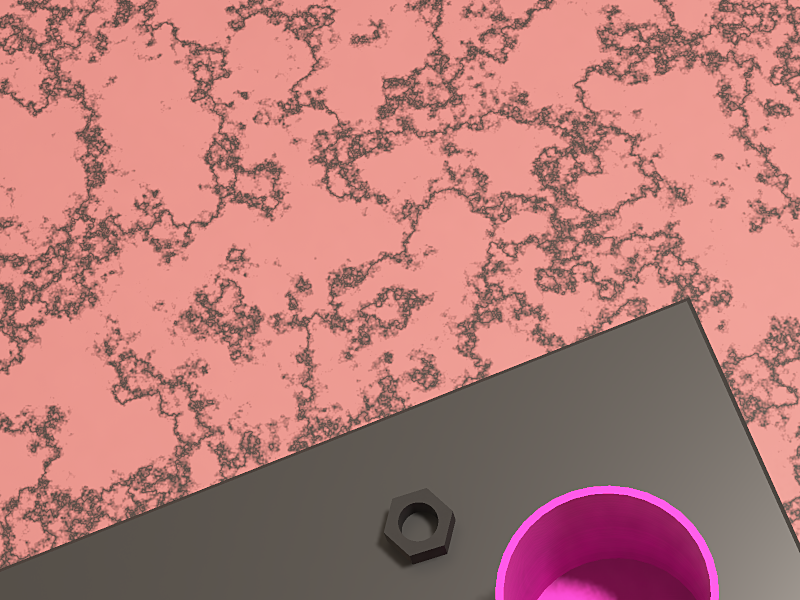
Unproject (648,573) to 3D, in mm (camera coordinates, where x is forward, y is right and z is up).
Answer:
(1164, 101, -111)

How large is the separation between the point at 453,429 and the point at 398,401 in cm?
95.6

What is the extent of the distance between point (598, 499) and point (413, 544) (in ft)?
0.357

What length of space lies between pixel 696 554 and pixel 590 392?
0.128m

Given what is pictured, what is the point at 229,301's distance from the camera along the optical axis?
7.214 ft

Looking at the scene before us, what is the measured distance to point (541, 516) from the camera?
1.083m

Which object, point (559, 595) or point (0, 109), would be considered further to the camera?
point (0, 109)

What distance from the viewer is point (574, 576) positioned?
116.7cm

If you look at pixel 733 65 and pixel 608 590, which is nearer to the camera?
pixel 608 590

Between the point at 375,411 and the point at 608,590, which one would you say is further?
the point at 375,411

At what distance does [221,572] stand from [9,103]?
45.22 inches

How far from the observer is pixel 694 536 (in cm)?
107.3

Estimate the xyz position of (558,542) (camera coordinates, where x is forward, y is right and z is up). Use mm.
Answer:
(1125, 62, -95)

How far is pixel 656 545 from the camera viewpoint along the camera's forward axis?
44.62 inches

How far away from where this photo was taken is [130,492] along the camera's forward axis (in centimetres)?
215.3

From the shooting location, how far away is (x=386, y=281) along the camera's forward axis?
2.190 m

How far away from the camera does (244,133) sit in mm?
2247
